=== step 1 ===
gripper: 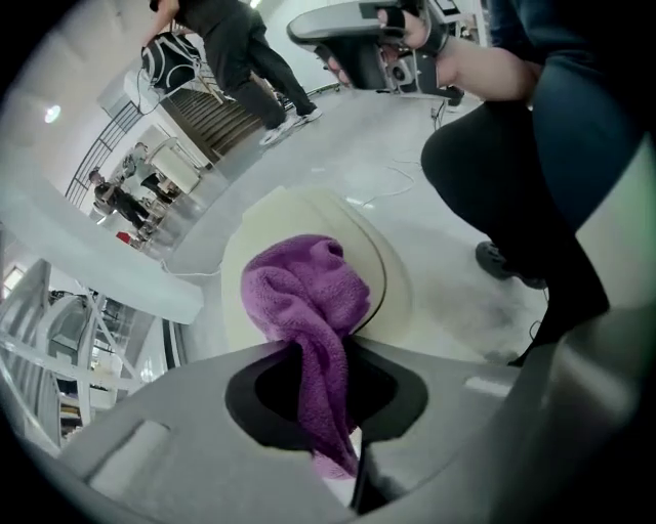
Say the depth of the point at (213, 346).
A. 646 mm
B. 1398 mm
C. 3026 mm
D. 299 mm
A.

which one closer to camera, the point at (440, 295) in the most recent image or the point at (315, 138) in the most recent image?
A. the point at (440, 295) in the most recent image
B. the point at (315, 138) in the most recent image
A.

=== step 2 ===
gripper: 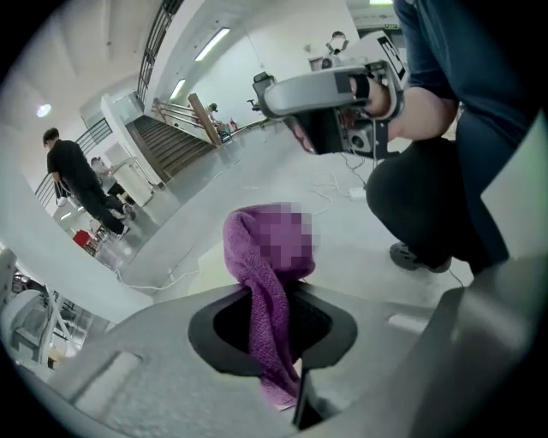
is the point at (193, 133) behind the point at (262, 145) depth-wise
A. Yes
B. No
A.

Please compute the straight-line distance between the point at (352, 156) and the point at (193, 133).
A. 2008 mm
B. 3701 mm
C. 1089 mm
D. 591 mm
B.

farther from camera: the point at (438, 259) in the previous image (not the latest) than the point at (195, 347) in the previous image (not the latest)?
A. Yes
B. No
B.

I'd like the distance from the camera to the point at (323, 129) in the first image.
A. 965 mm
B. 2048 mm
A.

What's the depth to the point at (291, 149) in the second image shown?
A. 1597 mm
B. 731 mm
A.

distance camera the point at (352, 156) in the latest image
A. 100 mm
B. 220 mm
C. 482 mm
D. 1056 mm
D.

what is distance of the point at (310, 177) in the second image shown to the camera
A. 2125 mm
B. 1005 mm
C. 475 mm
B.

